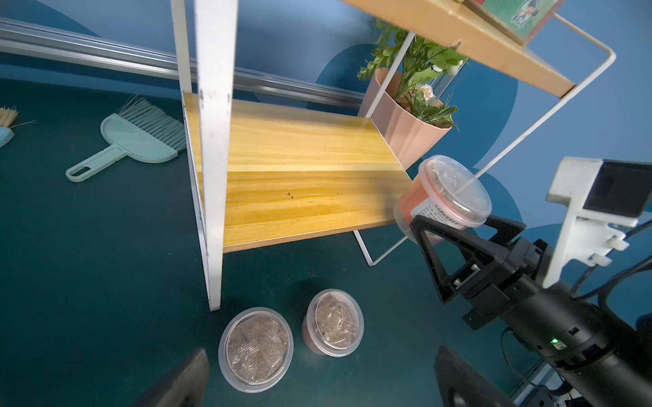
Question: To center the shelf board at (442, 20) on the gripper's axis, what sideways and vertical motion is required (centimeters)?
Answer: 5.4 cm to the right and 11.7 cm up.

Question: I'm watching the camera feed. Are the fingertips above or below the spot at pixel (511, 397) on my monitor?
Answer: Above.

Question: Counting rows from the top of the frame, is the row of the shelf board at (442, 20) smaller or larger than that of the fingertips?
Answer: Smaller.

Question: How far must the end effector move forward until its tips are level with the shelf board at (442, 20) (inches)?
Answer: Approx. 2.6 in.

